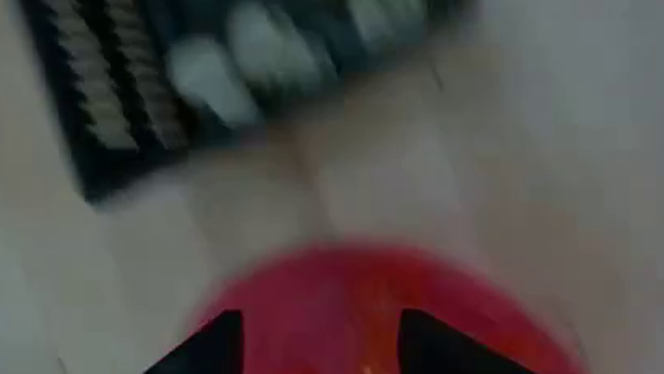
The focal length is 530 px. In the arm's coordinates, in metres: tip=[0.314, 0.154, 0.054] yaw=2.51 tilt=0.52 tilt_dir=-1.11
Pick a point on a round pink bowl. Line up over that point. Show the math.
Round pink bowl: at (379, 316)
Going straight down, the gripper lands at: (389, 279)
Offset right in the picture ≈ -0.002 m
Offset up in the picture ≈ -0.010 m
Picture right, in the arm's axes = (cos(yaw), sin(yaw)) = (cos(2.51), sin(2.51)) = (-0.807, 0.590)
Picture up, in the arm's axes = (-sin(yaw), cos(yaw)) = (-0.590, -0.807)
Move = offset right · picture right + offset up · picture up = -0.002 · (-0.807, 0.590) + (-0.010) · (-0.590, -0.807) = (0.008, 0.007) m
Target = tip + move = (0.314, 0.154) + (0.008, 0.007) = (0.322, 0.161) m
Length of the move = √(0.008² + 0.007²) = 0.011 m
Lined up already (within 0.02 m)? 0.011 < 0.02, so yes
